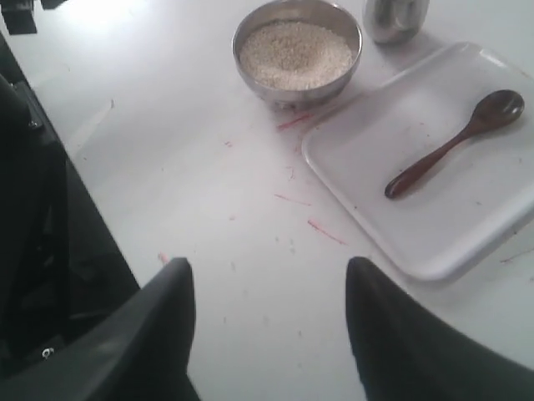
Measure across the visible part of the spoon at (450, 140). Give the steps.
Real span ~ 16.4 cm
Edges: (396, 176), (520, 95)
Apparent span = sqrt((520 - 396)**2 + (176 - 95)**2) = 148 px
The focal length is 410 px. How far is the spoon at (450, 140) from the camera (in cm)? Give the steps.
Distance = focal length * real span / apparent span = 410 * 16.4 / 148 = 45.4 cm
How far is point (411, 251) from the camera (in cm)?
39.7
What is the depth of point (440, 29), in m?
0.540
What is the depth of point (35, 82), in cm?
55.1
